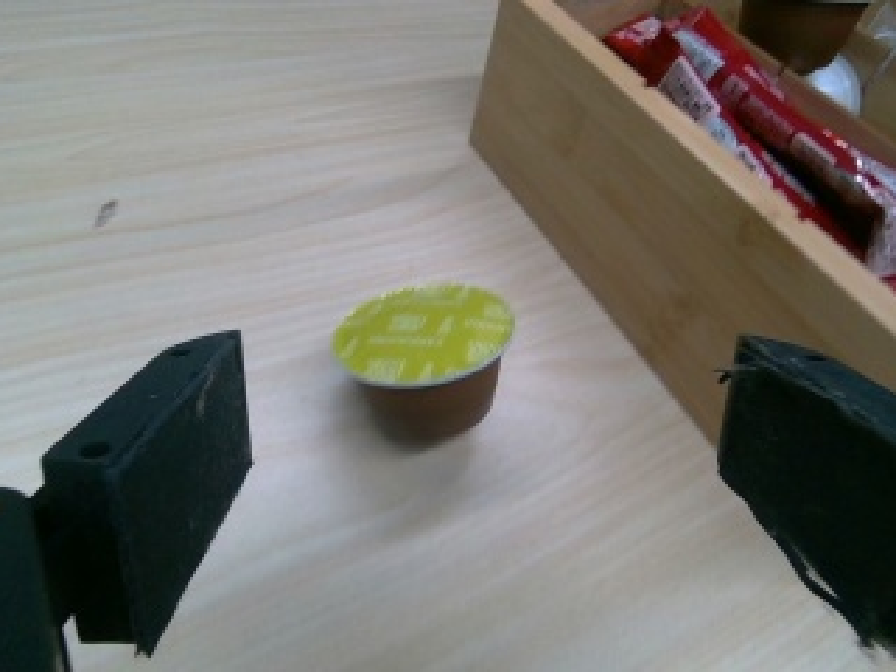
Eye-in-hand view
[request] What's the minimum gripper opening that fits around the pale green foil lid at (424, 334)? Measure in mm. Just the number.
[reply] 52
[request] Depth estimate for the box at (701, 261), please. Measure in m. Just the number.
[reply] 0.191
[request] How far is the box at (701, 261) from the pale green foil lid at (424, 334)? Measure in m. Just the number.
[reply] 0.091
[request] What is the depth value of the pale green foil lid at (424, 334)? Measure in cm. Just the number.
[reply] 17.5
